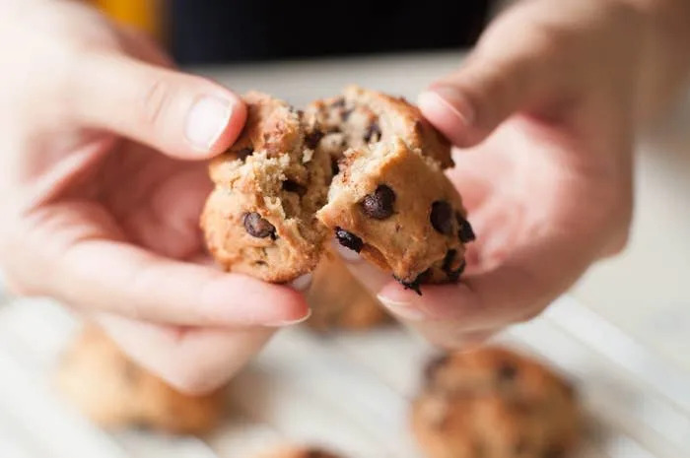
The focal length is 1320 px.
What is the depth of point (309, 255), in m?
0.33
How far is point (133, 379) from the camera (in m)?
0.48
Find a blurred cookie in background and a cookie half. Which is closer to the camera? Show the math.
Blurred cookie in background: at (129, 390), depth ≈ 47.6 cm
Cookie half: at (391, 187), depth ≈ 32.8 cm
Comparison: 32.8 < 47.6
Answer: cookie half
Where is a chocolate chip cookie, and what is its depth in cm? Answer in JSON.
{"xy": [345, 205], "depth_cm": 32.0}
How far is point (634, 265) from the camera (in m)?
0.54
